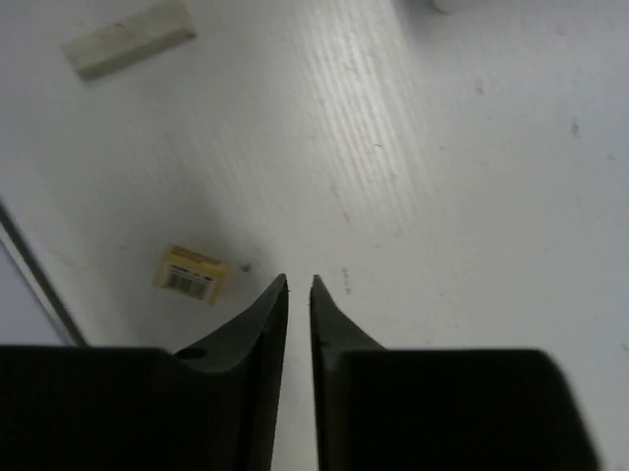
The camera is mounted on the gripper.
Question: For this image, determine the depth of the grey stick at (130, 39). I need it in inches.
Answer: Around 6.3 inches.

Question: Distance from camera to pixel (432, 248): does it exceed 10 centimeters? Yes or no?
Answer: Yes.

